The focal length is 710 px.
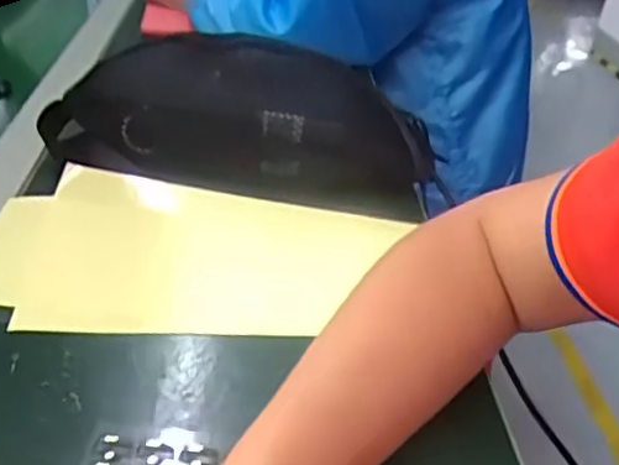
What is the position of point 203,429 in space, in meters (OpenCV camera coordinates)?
(-0.052, 0.096, 0.343)

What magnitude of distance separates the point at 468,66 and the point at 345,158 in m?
0.393

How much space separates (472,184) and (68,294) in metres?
0.546

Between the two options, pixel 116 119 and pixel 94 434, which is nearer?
pixel 94 434

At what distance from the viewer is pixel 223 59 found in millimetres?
584

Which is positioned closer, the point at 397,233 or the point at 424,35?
the point at 397,233

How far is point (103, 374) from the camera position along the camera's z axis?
36.7 centimetres

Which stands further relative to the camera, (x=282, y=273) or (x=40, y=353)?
(x=282, y=273)

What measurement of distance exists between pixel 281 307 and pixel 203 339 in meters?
0.197

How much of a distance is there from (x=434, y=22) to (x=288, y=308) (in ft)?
1.497

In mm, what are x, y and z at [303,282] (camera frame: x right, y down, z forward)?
(-5, 40, 571)

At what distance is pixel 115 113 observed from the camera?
22.01 inches

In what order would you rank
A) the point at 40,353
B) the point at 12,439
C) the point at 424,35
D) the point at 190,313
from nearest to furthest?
the point at 12,439, the point at 40,353, the point at 190,313, the point at 424,35

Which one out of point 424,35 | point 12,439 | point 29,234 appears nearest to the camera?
point 12,439

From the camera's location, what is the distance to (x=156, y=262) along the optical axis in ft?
1.831

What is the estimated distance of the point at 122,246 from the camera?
54.7cm

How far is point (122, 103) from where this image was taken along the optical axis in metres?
0.551

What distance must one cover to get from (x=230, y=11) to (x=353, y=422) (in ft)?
1.975

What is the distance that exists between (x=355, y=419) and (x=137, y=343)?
0.434ft

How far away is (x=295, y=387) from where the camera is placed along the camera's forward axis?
312 millimetres

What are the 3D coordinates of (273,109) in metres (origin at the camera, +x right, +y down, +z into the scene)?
(-0.027, -0.094, 0.538)

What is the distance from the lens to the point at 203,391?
14.34 inches

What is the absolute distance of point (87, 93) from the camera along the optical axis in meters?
0.564
